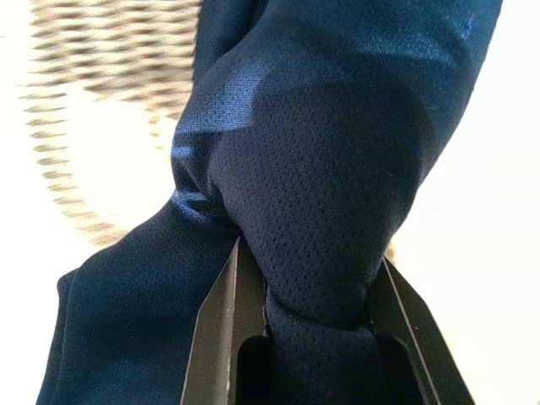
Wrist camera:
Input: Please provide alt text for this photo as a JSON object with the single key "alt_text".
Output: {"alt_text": "Dark blue fabric bunched between two gripper fingers, with a pale woven surface and a bright white area behind it."}
Input: Tell me the distance between the camera and pixel (x=348, y=201). Roughly is fine. Tell me briefly.
Output: Approximately 8 centimeters.
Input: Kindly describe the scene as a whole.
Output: A close view shows a piece of navy fabric with a finely perforated texture, gathered between the two dark fingers of a gripper. Behind it, a beige woven surface is visible at the upper left, while much of the remaining background is bright white and overexposed.
Input: For this image, determine the depth of the navy garment at (x=321, y=169). Roughly is fine. Tell me briefly.
Output: Roughly 8 centimeters.
Input: Depth estimate for pixel (x=327, y=231), please. Roughly is fine. Tell me briefly.
Output: Roughly 8 centimeters from the viewpoint.
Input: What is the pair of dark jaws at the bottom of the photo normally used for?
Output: The jaws are normally used for gripping and holding objects.
